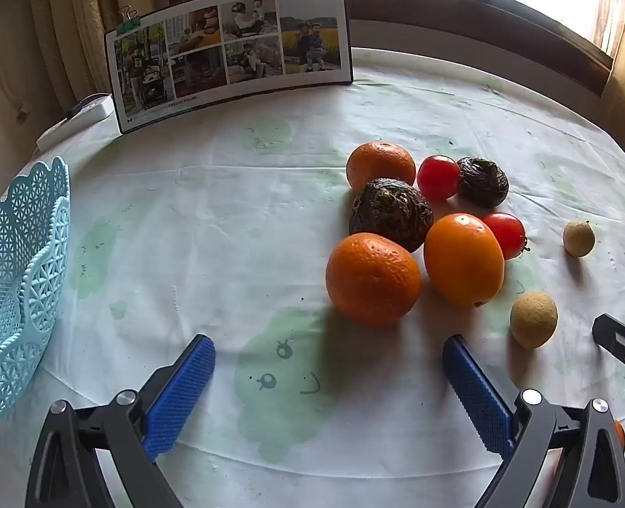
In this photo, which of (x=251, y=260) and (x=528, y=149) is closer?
(x=251, y=260)

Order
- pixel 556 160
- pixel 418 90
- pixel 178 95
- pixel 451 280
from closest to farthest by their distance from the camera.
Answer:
pixel 451 280 → pixel 556 160 → pixel 178 95 → pixel 418 90

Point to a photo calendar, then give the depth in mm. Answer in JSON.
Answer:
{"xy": [231, 55], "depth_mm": 250}

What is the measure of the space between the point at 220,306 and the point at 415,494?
118mm

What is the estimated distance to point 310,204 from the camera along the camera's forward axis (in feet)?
0.537

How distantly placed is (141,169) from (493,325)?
278 mm

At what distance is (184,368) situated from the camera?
0.086 meters

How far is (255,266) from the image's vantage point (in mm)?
138

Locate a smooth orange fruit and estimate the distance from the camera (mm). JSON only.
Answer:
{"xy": [463, 258], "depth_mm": 102}

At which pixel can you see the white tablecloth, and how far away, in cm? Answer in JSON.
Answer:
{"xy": [238, 215], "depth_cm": 16.1}

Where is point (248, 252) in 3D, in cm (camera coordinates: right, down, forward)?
(-3.3, -0.1, 14.4)

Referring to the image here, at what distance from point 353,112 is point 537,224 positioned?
7.32 inches

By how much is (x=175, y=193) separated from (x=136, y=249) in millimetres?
51

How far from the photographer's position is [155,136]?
0.245 m

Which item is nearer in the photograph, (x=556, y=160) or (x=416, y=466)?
(x=416, y=466)

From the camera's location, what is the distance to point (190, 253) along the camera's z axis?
0.146m

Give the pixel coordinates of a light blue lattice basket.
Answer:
(8, 289)

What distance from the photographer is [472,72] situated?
314 mm

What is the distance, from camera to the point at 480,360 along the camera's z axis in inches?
3.23

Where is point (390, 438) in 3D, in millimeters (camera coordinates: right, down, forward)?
(29, 70, 88)

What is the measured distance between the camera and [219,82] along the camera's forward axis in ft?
0.872
